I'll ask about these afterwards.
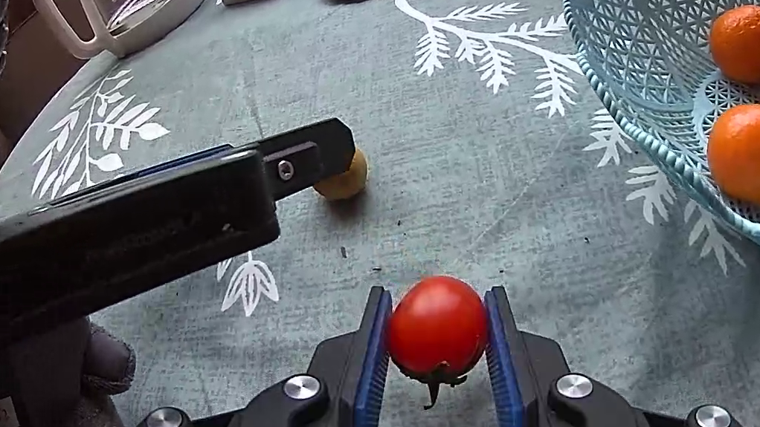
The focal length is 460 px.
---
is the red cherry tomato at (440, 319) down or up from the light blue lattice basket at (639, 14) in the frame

down

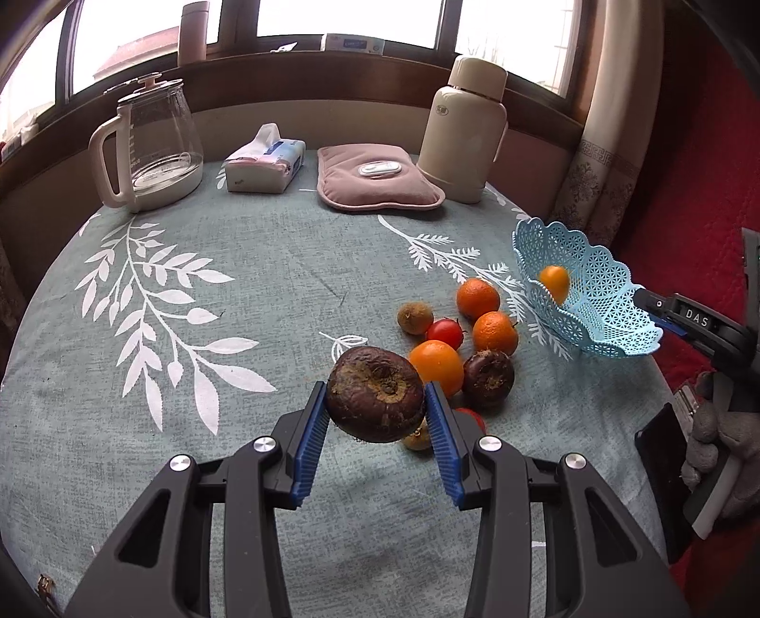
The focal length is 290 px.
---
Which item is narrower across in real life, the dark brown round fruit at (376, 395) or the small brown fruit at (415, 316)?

the small brown fruit

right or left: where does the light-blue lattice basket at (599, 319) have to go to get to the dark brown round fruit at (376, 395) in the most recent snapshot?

left

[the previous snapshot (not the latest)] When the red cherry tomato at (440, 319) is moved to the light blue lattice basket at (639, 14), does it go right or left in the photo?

right

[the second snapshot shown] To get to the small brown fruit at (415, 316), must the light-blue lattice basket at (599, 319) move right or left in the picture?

left

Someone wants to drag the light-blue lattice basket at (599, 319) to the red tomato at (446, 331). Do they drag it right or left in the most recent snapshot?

left

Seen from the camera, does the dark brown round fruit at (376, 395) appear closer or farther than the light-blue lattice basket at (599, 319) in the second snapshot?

closer

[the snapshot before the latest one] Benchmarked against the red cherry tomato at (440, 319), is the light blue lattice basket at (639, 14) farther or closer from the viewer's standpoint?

farther

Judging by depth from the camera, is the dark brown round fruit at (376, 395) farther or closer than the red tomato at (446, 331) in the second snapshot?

closer

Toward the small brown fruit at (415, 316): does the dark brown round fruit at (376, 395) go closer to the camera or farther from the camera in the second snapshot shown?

farther

